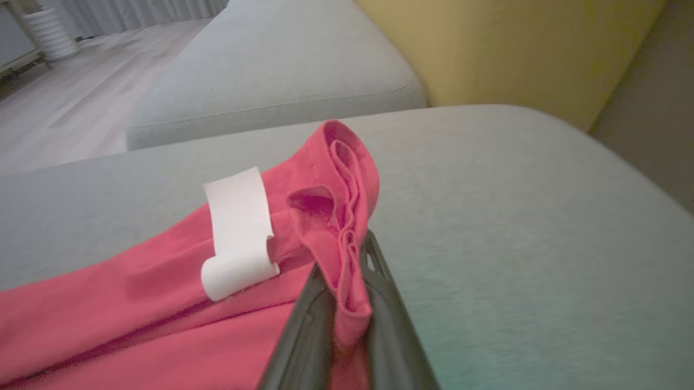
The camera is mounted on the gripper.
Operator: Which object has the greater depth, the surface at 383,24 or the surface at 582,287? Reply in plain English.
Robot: Comparing how far the surface at 383,24 and the surface at 582,287 are from the camera, the farther is the surface at 383,24.
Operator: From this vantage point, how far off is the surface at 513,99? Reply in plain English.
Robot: The range from the camera to the surface at 513,99 is 0.427 m.
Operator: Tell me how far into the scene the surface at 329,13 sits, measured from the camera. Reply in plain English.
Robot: The distance between the camera and the surface at 329,13 comes out to 0.735 m.
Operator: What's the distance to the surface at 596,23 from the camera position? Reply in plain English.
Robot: Seen from the camera, the surface at 596,23 lies at a depth of 0.353 m.
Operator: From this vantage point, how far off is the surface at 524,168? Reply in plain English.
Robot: The camera depth at the surface at 524,168 is 0.229 m.
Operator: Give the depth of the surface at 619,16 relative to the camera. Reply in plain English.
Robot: The range from the camera to the surface at 619,16 is 0.348 m.
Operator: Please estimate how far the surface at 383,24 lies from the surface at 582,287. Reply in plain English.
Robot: As the crow flies, the surface at 383,24 to the surface at 582,287 is 0.864 m.
